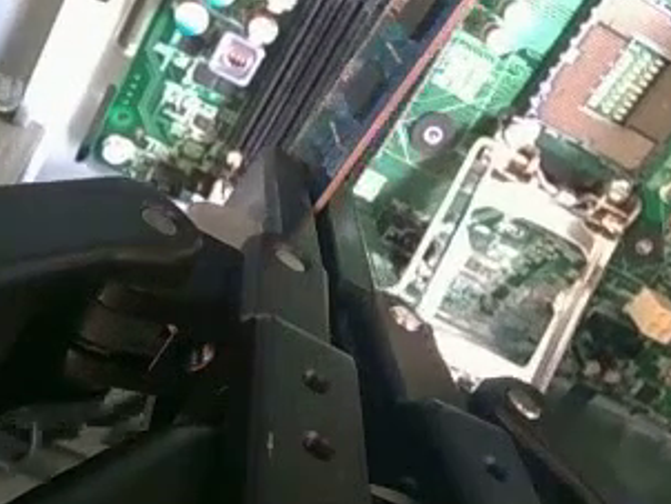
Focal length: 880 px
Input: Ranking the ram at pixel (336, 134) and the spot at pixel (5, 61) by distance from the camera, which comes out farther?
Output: the spot at pixel (5, 61)
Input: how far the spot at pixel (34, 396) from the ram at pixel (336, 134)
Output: 7.5cm
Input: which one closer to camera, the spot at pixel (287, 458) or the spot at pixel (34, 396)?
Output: the spot at pixel (287, 458)
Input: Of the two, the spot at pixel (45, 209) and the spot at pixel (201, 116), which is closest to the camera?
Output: the spot at pixel (45, 209)
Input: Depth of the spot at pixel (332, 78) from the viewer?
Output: 22.3cm
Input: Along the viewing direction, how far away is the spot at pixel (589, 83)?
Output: 23.7cm
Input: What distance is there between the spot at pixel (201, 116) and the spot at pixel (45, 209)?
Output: 13.6cm
